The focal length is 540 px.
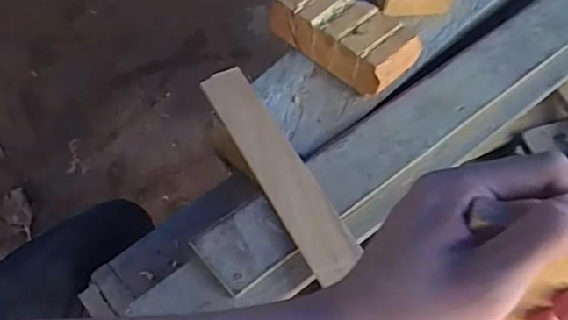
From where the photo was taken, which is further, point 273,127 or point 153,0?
point 153,0

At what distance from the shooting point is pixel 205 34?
1.58 meters

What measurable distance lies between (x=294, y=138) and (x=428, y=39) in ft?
0.68

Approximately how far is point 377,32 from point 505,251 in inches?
15.61

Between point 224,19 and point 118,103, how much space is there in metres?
0.45

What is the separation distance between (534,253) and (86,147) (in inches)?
49.37

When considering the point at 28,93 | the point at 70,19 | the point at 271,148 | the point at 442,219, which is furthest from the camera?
the point at 70,19

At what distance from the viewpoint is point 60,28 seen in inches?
59.84

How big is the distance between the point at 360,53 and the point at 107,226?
12.81 inches

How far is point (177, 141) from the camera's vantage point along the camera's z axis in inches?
53.36

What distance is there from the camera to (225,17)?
1.67 metres

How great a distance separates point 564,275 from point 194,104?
4.058ft

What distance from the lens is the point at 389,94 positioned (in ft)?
1.98

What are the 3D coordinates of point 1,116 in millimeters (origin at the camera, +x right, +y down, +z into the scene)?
(-737, -117, 1334)

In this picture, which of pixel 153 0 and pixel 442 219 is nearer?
pixel 442 219

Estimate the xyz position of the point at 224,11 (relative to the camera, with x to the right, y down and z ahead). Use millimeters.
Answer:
(-191, -451, 1693)

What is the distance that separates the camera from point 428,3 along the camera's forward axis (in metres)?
0.66

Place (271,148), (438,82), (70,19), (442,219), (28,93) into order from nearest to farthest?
(442,219) < (271,148) < (438,82) < (28,93) < (70,19)

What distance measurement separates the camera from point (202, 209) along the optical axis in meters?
0.58

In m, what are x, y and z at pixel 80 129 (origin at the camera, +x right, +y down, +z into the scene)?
(-0.528, -0.081, 1.350)

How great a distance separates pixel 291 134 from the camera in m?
0.57

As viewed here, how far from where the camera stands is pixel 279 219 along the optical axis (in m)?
0.50

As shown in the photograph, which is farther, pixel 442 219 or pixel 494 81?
pixel 494 81
